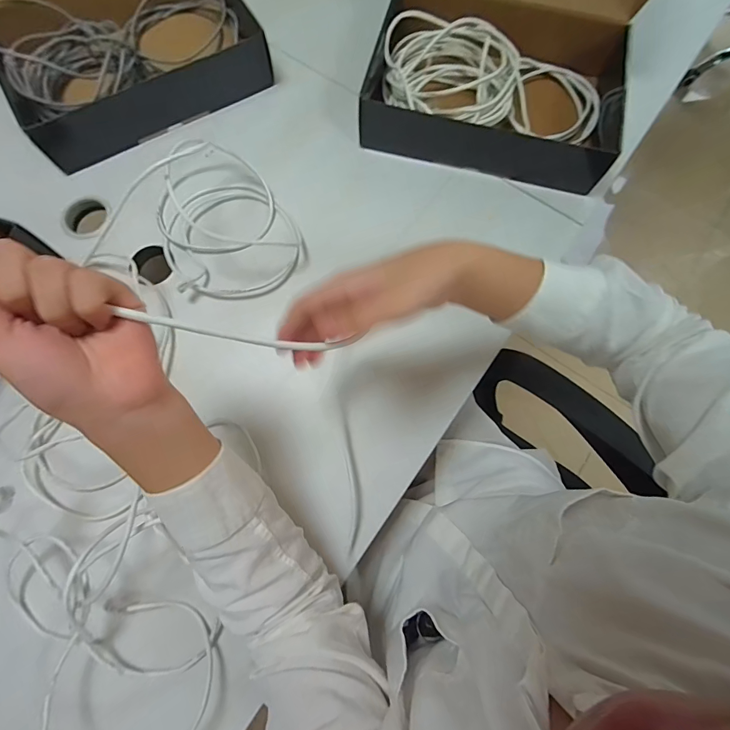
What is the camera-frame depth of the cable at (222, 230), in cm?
53.6
